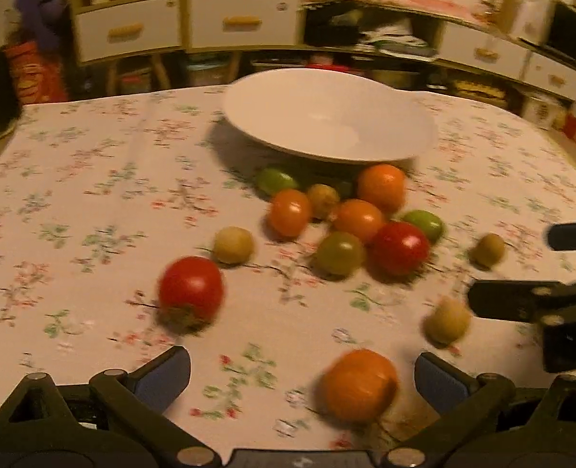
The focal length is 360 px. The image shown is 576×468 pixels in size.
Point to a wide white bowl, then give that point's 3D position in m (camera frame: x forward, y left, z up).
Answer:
(328,127), at (0.380, -0.044, 0.118)

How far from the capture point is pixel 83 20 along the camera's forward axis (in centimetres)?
88.5

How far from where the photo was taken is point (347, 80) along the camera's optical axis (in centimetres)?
40.7

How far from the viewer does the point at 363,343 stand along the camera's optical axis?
20.2 centimetres

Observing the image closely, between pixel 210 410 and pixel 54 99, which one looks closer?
pixel 210 410

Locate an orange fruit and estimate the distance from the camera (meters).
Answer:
(360, 390), 0.153 meters

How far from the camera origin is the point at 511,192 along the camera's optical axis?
336 millimetres

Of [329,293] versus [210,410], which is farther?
[329,293]

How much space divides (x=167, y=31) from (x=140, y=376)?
3.961 feet

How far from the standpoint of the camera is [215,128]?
368mm

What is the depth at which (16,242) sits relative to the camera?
235 mm

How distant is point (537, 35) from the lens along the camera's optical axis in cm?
108.3

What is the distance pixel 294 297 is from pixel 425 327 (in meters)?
0.087

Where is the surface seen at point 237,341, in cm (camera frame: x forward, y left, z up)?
(19.8, 2.9, -6.2)

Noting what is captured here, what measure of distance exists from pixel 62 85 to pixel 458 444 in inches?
60.13

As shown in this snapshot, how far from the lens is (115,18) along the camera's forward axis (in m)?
0.917

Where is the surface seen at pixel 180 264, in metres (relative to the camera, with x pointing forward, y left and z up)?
(0.196, 0.061, -0.016)

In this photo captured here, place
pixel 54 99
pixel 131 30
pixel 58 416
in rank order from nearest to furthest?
pixel 58 416, pixel 131 30, pixel 54 99

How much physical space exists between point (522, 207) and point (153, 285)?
354mm
